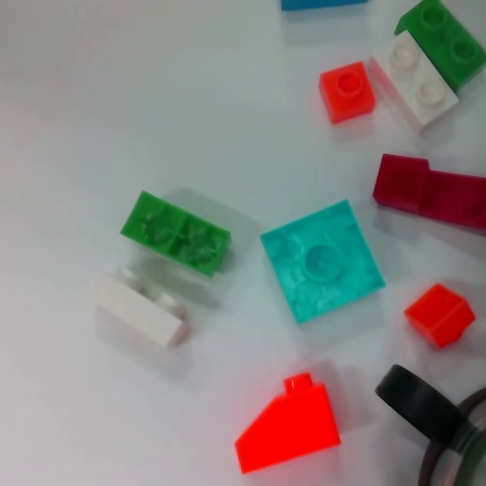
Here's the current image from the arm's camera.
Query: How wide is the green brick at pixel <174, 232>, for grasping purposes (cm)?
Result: 1.6 cm
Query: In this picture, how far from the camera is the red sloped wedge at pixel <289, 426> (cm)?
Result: 18.5 cm
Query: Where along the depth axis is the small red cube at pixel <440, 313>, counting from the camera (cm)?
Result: 19.4 cm
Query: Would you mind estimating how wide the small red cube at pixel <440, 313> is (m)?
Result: 0.017 m
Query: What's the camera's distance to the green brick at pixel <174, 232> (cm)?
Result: 19.6 cm
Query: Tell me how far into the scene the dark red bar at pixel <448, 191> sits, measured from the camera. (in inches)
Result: 8.0 in
